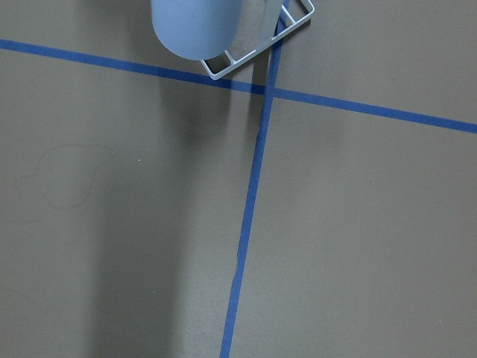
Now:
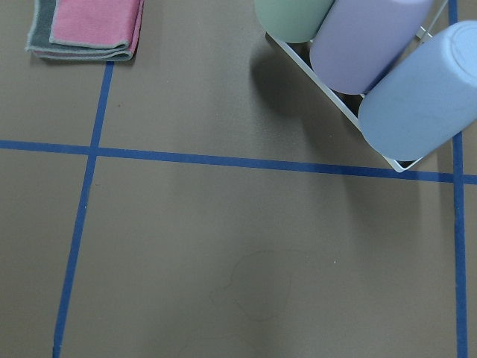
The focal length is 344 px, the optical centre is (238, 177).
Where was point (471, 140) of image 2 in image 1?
[288, 55]
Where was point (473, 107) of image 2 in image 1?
out of view
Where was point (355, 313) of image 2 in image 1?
[152, 207]
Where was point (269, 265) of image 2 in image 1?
[75, 158]
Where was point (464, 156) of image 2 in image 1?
[279, 70]
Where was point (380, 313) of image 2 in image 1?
[175, 209]
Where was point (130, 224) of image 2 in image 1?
out of view
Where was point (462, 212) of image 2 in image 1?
[266, 124]
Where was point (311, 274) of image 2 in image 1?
[115, 169]
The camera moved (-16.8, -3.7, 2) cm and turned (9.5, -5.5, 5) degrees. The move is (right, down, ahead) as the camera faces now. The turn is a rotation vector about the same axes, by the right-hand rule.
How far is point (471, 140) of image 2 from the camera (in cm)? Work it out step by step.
Same point in image 1: (288, 55)
Lens distortion: small
Corrected for the turn = (288, 55) rotated by (-9.5, 5.5, -5) degrees = (311, 110)
Disparity in x = 311 - 471 = -160 px
Pixels from centre = 311 - 238 = 73 px
Depth = (focal length * move right - pixels from centre * move ahead) / disparity = (344 * (-16.8) - 73 * 2) / (-160) = (-5779.2 - 146) / (-160) = -5925.2 / (-160) = 37.0 cm
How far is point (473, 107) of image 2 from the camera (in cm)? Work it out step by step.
Same point in image 1: out of view, so can't triangulate
Estimated depth ~ 22.9 cm
